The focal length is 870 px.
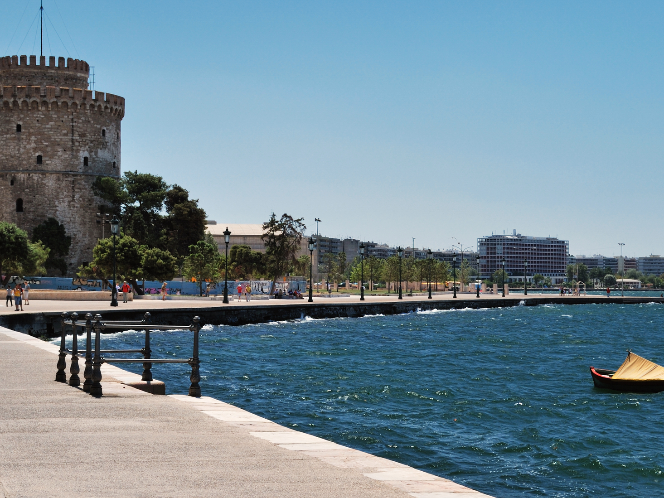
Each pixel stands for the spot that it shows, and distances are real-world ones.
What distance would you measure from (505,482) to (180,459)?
22.0 ft

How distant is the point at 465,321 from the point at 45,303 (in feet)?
98.7

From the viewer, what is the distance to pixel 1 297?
56258mm

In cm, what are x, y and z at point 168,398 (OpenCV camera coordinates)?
(-235, 215, 1271)

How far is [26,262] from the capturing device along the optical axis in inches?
2700

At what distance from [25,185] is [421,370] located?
58.5 metres

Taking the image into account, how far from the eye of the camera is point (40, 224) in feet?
258

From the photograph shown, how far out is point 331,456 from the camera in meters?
8.54

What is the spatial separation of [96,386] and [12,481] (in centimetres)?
528

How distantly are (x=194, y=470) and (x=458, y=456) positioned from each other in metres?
8.37

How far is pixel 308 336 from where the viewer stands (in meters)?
42.9

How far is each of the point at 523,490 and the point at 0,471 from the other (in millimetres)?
7954

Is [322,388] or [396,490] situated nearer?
[396,490]

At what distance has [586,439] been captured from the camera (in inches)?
688

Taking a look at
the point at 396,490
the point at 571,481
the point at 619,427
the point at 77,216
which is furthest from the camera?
the point at 77,216

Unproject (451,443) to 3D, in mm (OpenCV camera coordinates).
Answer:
(2239, 3655, 16216)

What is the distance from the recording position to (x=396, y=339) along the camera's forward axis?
4381 cm

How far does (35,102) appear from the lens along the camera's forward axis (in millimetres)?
77818

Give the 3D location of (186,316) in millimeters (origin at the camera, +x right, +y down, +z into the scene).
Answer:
(-7347, 3395, 44547)

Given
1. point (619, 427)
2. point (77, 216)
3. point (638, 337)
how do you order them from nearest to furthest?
point (619, 427)
point (638, 337)
point (77, 216)

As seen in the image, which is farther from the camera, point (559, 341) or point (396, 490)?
point (559, 341)

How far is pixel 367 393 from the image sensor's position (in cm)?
2282

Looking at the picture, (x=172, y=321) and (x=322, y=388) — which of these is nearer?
(x=322, y=388)
